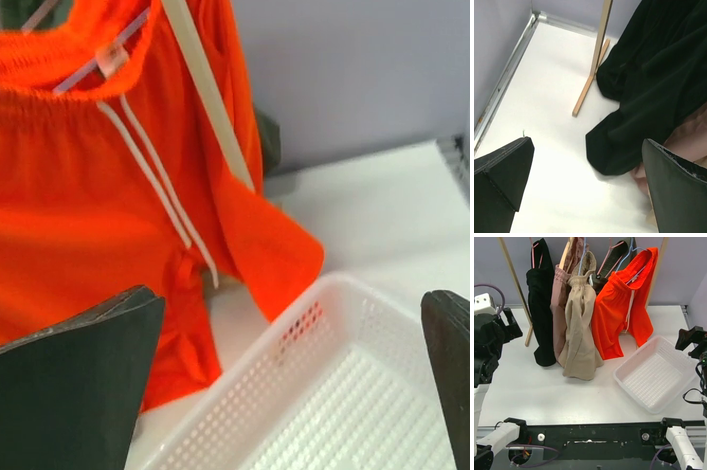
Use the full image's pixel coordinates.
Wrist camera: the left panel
Compute the depth of the white perforated basket @ (276, 334) in camera coordinates. Use meters.
~0.507 meters.

At what distance from the camera does the point at (241, 35) appear (meters)?
~0.634 meters.

For the log: distance between the point at (468, 361) and the white perforated basket @ (276, 334) (meters)?
~0.413 meters.

How far does the point at (221, 74) lie from the point of view of this shot (meters)?
~0.479 meters.

What's the distance between the point at (241, 35) and the point at (10, 80) (meters)?
~0.348 meters.

depth of the point at (10, 80)
Use meters.
~0.383 meters.

Depth of the point at (364, 395) from the viewer (meters)?
~0.523 meters.

Could you check if the point at (268, 258) is closer to the camera than 1.2 meters? Yes or no?
Yes.

